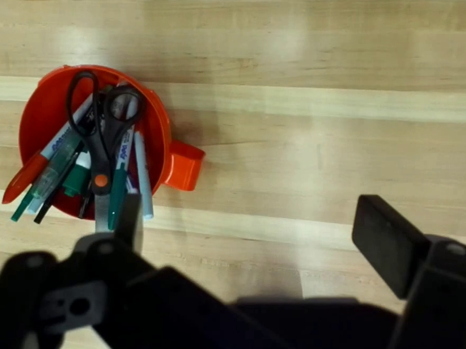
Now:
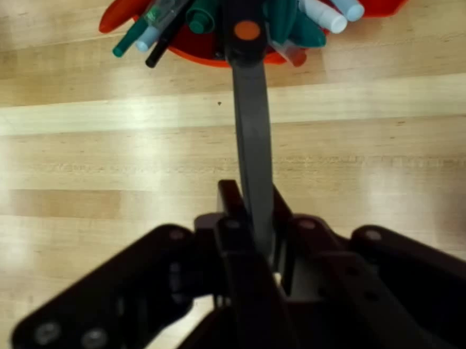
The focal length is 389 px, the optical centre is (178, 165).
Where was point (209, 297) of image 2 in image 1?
[88, 330]
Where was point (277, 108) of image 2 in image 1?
hidden
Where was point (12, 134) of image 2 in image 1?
out of view
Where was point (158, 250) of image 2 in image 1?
on the gripper
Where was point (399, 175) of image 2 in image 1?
[205, 268]
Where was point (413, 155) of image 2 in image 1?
[213, 258]
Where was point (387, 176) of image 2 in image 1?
[198, 268]
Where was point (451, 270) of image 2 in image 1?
on the gripper
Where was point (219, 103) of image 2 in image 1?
hidden
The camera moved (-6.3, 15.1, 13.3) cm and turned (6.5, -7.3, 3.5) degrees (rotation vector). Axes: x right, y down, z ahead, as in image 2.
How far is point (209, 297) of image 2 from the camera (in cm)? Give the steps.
In image 1: (88, 330)
Lens distortion: small
Without the rotation = (88, 330) rotated by (-6.5, 7.3, -3.5) degrees = (147, 385)
Disparity in y = 385 - 297 = 88 px
Pixels from centre = 385 - 165 = 220 px
Depth = (focal length * move down - pixels from centre * move ahead) / disparity = (389 * 15.1 - 220 * 13.3) / 88 = (5873.9 - 2926) / 88 = 2947.9 / 88 = 33.5 cm
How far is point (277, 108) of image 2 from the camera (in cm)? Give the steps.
In image 1: hidden, so can't triangulate
Depth ≈ 29.4 cm
